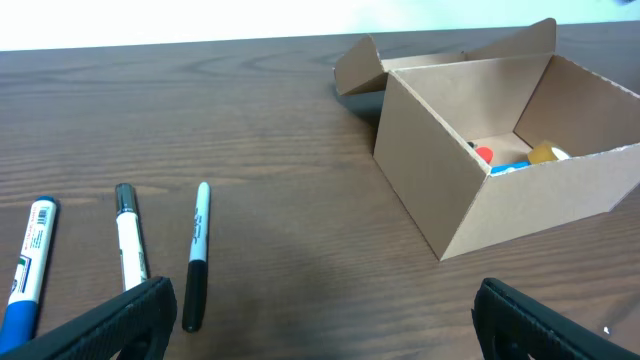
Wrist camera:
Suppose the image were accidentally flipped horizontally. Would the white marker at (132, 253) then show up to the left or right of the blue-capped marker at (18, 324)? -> left
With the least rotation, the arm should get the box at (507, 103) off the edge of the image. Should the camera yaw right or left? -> left
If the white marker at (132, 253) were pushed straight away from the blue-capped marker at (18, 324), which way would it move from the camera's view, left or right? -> right
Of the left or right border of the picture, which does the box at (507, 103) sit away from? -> left
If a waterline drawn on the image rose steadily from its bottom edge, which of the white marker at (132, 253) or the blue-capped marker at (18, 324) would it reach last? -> the white marker
